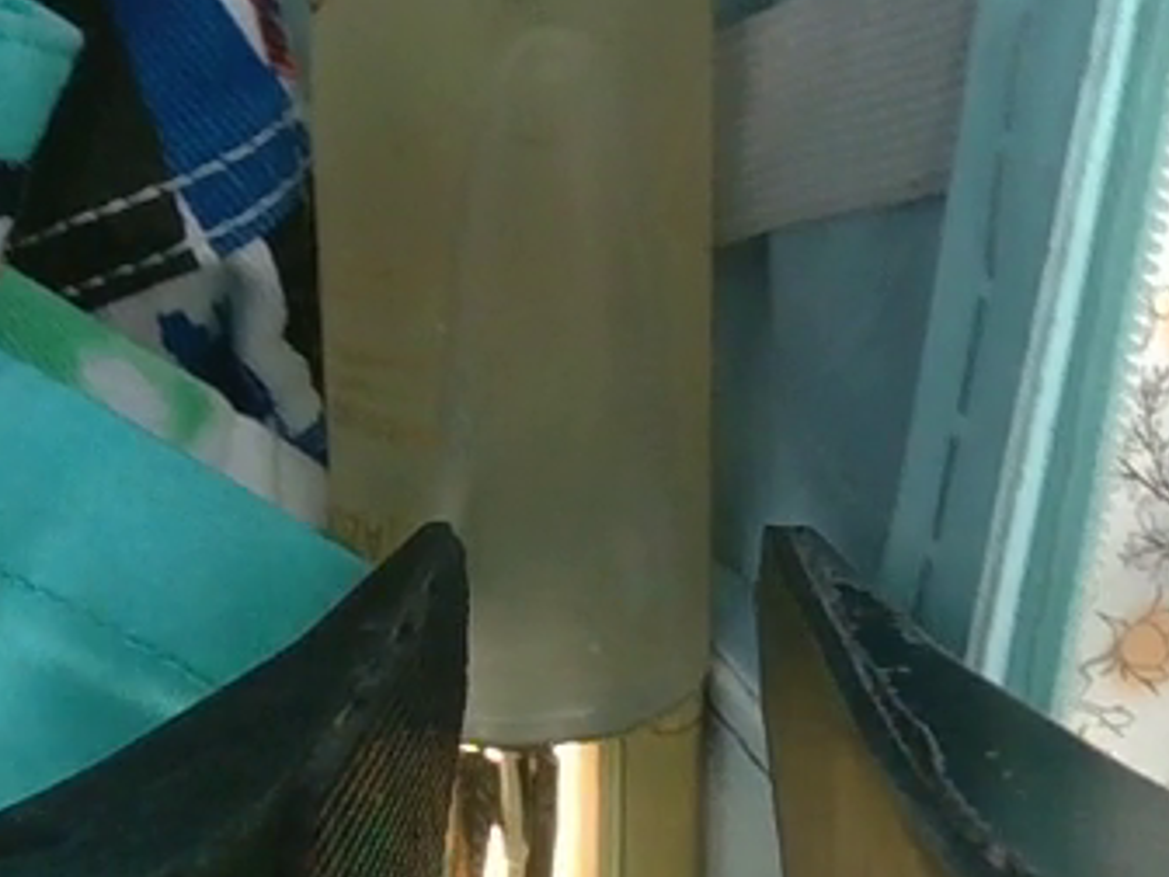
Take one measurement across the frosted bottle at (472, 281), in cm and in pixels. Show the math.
True span ≈ 4.0 cm
Edge pixels: (321, 281), (711, 281)
Span in the image = 711 - 321 = 390 px
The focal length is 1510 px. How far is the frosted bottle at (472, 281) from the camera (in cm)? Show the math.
Distance from the camera = focal length × true span / span in the image = 1510 × 4.0 / 390 = 15.5 cm
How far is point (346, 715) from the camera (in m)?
0.092
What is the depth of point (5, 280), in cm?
13.7
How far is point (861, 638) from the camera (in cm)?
10.8
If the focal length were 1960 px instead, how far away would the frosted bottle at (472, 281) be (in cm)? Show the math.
Distance from the camera = focal length × true span / span in the image = 1960 × 4.0 / 390 = 20.1 cm
